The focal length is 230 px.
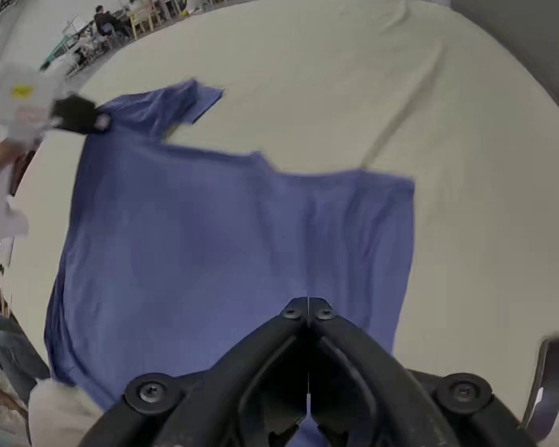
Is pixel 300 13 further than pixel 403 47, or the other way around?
pixel 300 13

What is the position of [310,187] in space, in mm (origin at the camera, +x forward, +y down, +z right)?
(234, -38, 32)

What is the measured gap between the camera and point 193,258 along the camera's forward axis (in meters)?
0.238

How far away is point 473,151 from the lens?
0.213 metres

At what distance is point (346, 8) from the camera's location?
49.2cm

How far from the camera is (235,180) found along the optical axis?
268 millimetres

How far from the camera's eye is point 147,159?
0.313 meters

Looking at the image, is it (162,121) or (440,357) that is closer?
(440,357)

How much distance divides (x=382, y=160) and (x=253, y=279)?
0.194 metres

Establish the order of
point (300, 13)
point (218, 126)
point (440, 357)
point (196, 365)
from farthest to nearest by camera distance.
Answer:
1. point (300, 13)
2. point (218, 126)
3. point (196, 365)
4. point (440, 357)

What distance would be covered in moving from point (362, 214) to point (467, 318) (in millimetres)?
152

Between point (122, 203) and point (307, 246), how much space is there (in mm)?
281

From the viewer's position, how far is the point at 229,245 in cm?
23.4

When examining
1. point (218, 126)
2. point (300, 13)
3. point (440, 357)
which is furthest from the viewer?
point (300, 13)

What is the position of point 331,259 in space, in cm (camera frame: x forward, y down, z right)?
(20.2, 3.4, 4.7)

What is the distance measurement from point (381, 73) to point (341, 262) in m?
0.337

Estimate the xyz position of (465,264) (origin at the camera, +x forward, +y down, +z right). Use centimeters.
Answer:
(17.2, 4.7, 18.3)

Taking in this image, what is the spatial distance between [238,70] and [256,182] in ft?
0.978

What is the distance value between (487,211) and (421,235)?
9.9 cm

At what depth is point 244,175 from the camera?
0.268 m

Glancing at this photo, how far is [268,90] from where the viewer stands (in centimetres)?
33.4

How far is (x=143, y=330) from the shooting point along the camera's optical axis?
0.214 meters

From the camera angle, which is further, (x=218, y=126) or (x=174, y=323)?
(x=218, y=126)
